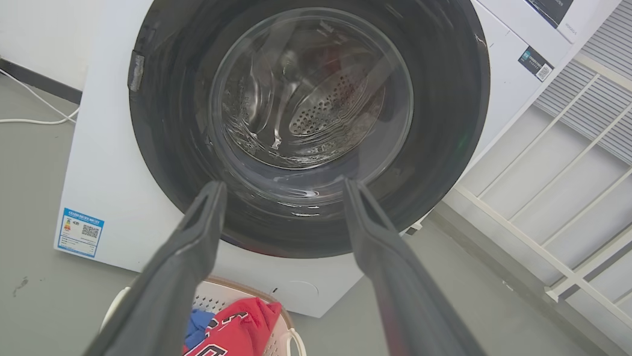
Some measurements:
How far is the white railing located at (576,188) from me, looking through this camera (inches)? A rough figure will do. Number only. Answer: 61
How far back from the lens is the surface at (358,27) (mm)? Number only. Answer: 381
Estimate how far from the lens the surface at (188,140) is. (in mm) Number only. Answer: 426
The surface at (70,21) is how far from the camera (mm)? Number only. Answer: 797
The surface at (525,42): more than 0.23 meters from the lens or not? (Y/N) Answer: Y
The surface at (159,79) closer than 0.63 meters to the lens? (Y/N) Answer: Y
